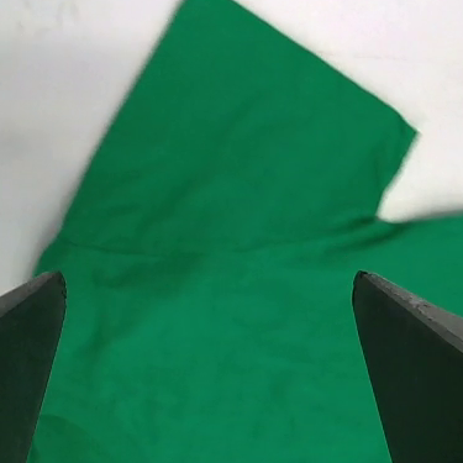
forward distance from the jaw tips along the gripper's axis to the green cloth @ x=211, y=394 - 37 mm.
side shift to align with the green cloth @ x=211, y=394 - 6 mm to the right.
